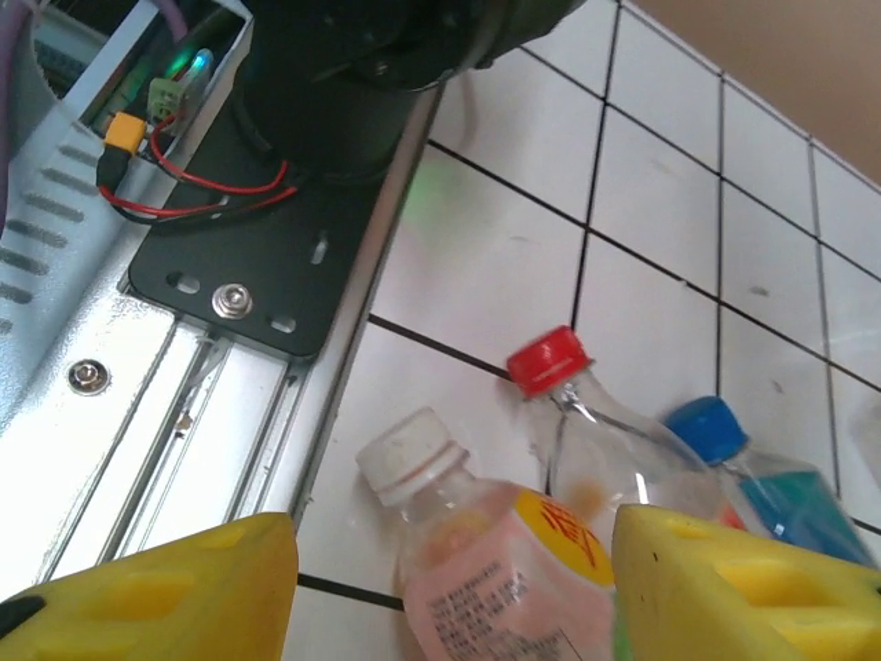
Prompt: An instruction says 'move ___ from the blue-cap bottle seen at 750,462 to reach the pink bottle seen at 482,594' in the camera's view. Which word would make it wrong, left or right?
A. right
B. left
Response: A

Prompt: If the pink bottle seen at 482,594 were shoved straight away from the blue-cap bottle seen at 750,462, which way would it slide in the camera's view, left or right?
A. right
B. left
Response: B

